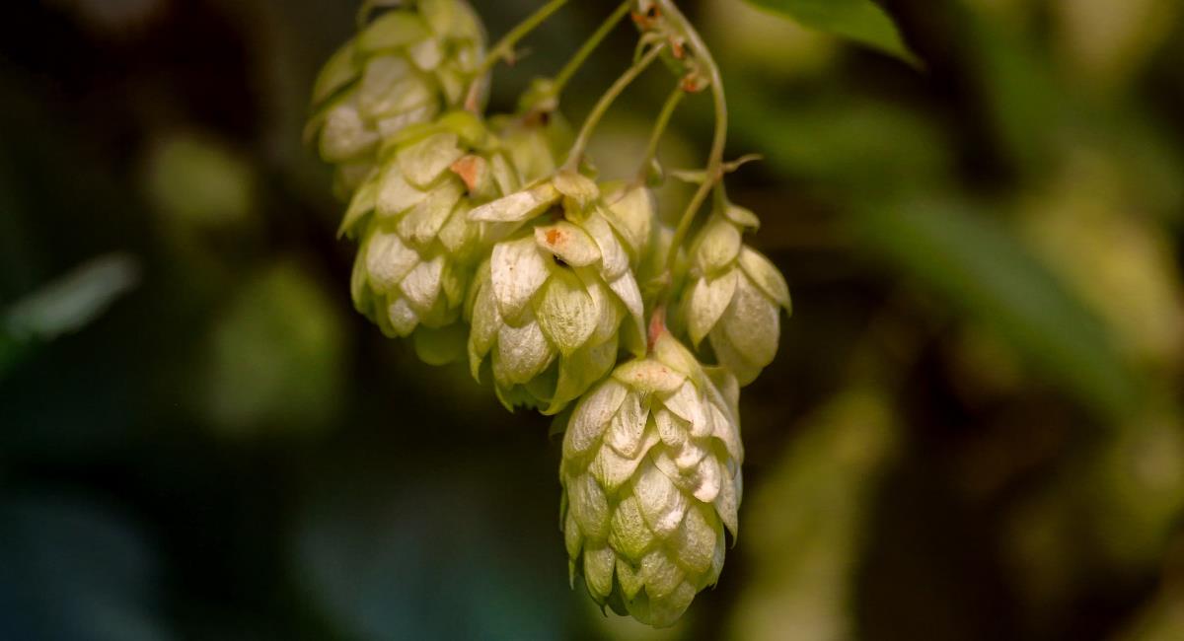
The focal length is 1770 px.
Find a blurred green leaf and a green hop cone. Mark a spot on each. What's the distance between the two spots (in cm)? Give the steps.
Blurred green leaf: at (1002, 294), depth ≈ 33.4 cm
Green hop cone: at (651, 482), depth ≈ 20.8 cm
Difference in the image plane ≈ 7.5 cm
Depth difference = 33.4 - 20.8 = 12.6 cm
Distance = sqrt(difference in the image plane^2 + depth difference^2) = sqrt(7.5^2 + 12.6^2) = 14.7 cm
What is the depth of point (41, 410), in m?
0.310
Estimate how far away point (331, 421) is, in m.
0.323
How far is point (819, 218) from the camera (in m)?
0.378
